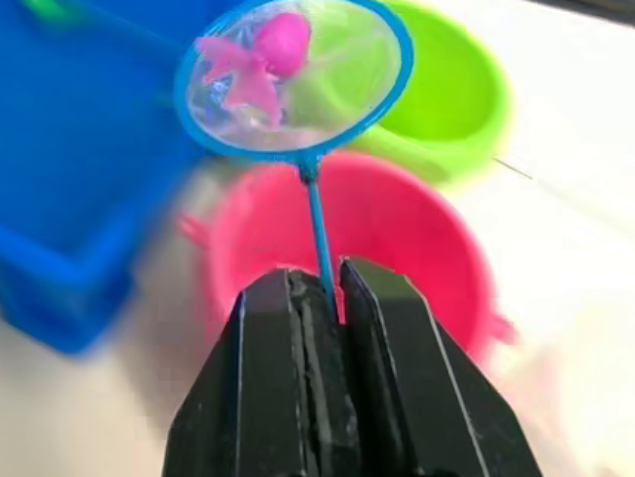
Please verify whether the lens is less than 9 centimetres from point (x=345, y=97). nope
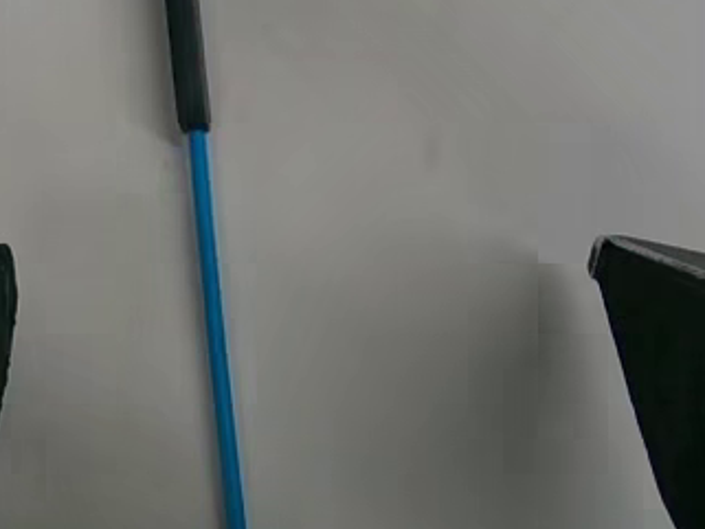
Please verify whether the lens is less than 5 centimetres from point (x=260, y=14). nope
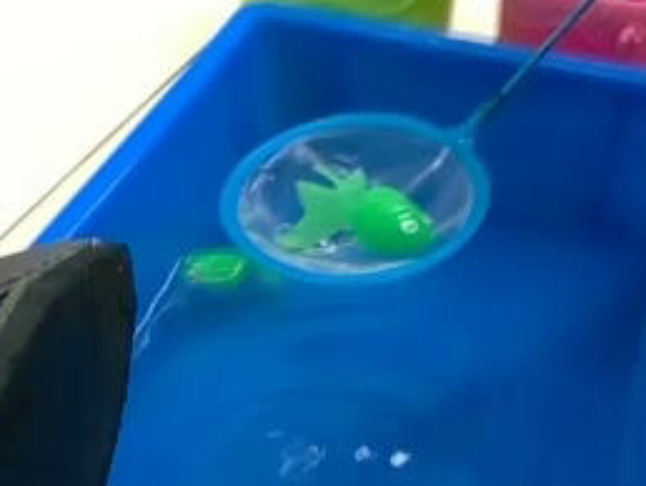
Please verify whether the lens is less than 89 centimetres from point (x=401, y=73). yep
